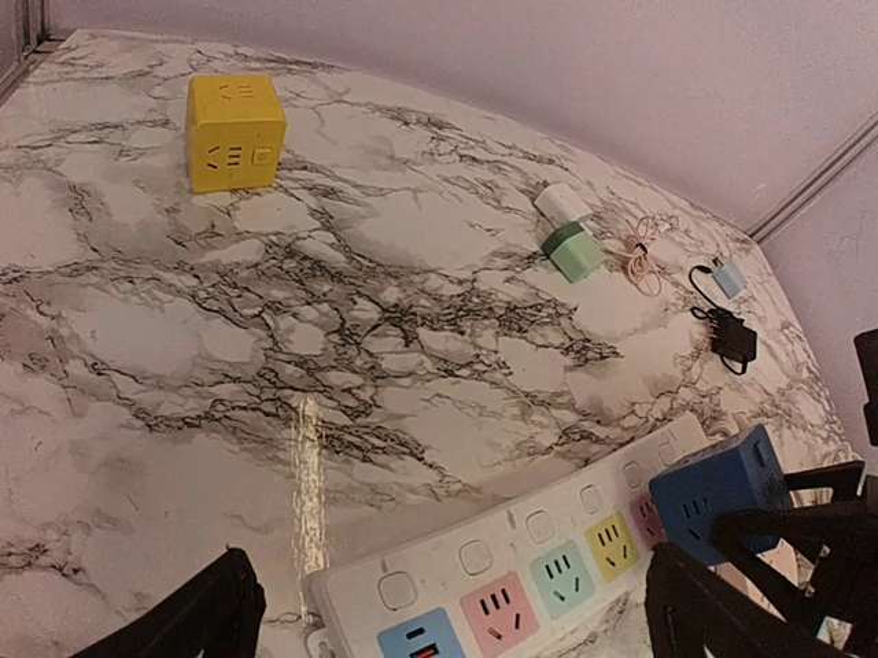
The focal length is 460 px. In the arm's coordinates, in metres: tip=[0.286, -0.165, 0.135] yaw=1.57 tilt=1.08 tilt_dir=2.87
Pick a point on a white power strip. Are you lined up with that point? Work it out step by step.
White power strip: pixel (511, 579)
Spot straight below the gripper: (346, 590)
Error right in the picture ≈ 0.079 m
Error up in the picture ≈ 0.007 m
Picture right, in the arm's axes = (cos(yaw), sin(yaw)) = (cos(1.57), sin(1.57)) = (0.001, 1.000)
Picture up, in the arm's axes = (-sin(yaw), cos(yaw)) = (-1.000, 0.001)
Move = error right · picture right + error up · picture up = 0.079 · (0.001, 1.000) + 0.007 · (-1.000, 0.001) = (-0.007, 0.079) m
Goal = tip + move = (0.286, -0.165) + (-0.007, 0.079) = (0.279, -0.086) m
Length of the move = √((-0.007)² + 0.079²) = 0.079 m
Lined up (within 0.02 m)? 0.079 ≥ 0.02, so no
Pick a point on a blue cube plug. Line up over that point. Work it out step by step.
Blue cube plug: pixel (733, 476)
Spot straight below the gripper: (346, 590)
Error right in the picture ≈ 0.166 m
Error up in the picture ≈ 0.040 m
Picture right, in the arm's axes = (cos(yaw), sin(yaw)) = (cos(1.57), sin(1.57)) = (0.001, 1.000)
Picture up, in the arm's axes = (-sin(yaw), cos(yaw)) = (-1.000, 0.001)
Move = error right · picture right + error up · picture up = 0.166 · (0.001, 1.000) + 0.040 · (-1.000, 0.001) = (-0.040, 0.166) m
Goal = tip + move = (0.286, -0.165) + (-0.040, 0.166) = (0.246, 0.001) m
Length of the move = √((-0.040)² + 0.166²) = 0.171 m
Lined up to begin with (within 0.02 m)? 0.171 ≥ 0.02, so no
